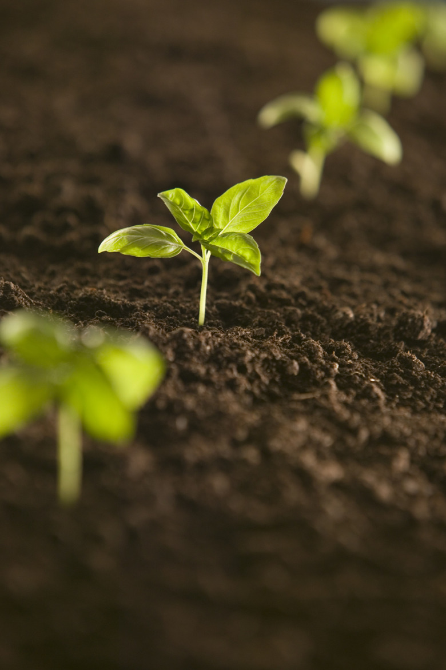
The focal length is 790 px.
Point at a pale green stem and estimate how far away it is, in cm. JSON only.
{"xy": [68, 455], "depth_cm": 21.4}
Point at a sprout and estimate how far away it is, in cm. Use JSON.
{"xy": [207, 228], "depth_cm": 25.6}
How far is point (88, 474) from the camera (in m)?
0.216
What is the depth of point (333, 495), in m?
0.219
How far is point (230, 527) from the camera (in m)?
0.209
